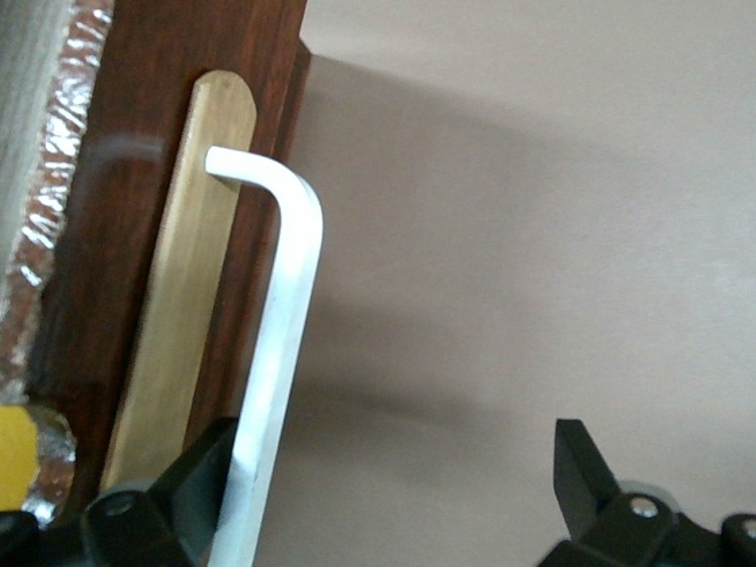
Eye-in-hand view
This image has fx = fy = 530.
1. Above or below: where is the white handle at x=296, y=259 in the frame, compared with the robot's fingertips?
above
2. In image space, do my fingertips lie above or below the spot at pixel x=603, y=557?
above
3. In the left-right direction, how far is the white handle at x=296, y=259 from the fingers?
2.3 centimetres to the left
